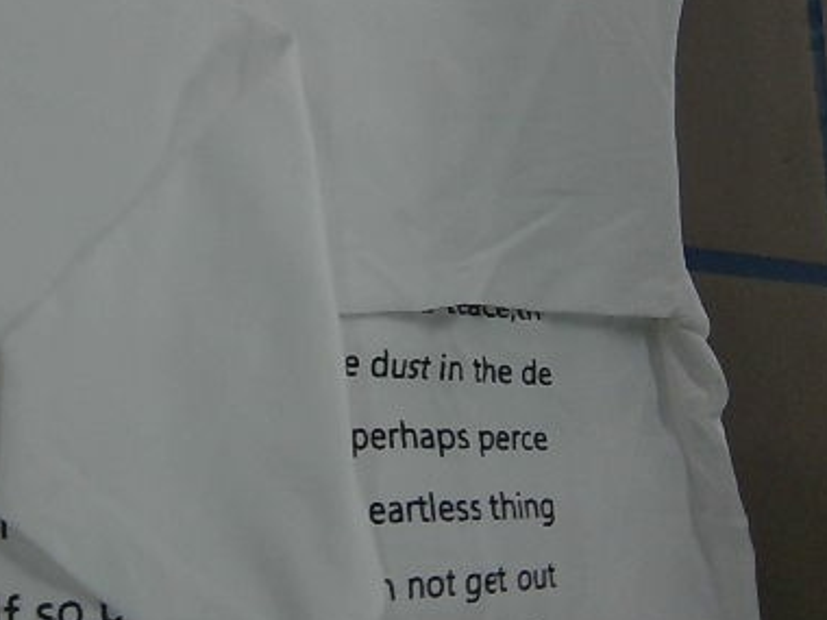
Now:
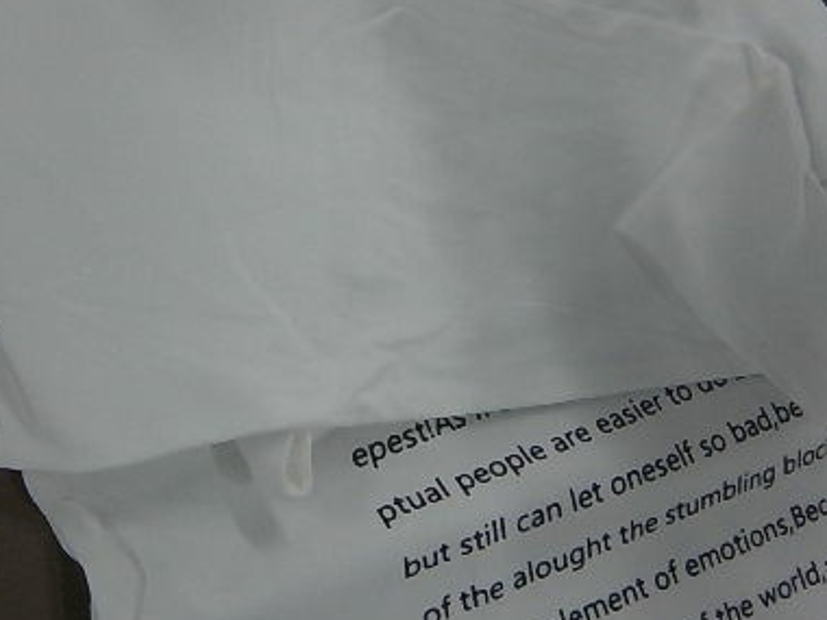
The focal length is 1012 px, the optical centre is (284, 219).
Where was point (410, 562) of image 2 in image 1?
out of view
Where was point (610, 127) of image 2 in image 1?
[111, 112]
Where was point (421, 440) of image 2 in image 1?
out of view
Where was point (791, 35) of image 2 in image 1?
[422, 116]
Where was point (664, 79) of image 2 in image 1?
[224, 88]
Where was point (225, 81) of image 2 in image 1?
out of view
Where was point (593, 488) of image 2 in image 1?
out of view
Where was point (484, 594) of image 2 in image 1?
out of view
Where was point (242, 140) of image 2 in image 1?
out of view
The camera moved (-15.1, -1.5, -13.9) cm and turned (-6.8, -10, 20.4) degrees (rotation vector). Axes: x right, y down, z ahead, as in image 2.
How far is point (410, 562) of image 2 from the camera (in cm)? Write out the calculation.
Same point in image 1: out of view, so can't triangulate
Depth by eye ≈ 36.3 cm
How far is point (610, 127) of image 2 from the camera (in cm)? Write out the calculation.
Same point in image 1: (111, 112)
Lens distortion: small
With the camera's turn undone = (111, 112) rotated by (6.8, 10, -20.4) degrees = (237, 30)
Shift in x = 237 - 610 = -373 px
Pixels from centre = 237 - 284 = -47 px
Depth = (focal length · move right - pixels from centre · move ahead) / shift = (1012 · (-15.1) - (-47) · (-13.9)) / (-373) = (-15281.2 - 653.3) / (-373) = -15934.5 / (-373) = 42.7 cm
